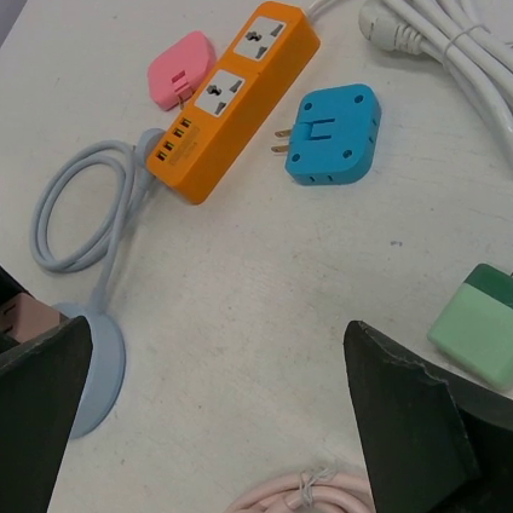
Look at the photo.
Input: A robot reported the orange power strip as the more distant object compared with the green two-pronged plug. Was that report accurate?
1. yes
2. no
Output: 1
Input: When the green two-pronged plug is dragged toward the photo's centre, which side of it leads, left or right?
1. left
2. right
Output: 1
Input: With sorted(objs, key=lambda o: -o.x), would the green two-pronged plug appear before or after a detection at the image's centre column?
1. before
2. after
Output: 1
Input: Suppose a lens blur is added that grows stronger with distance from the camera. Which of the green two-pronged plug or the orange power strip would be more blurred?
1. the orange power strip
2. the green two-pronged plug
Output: 1
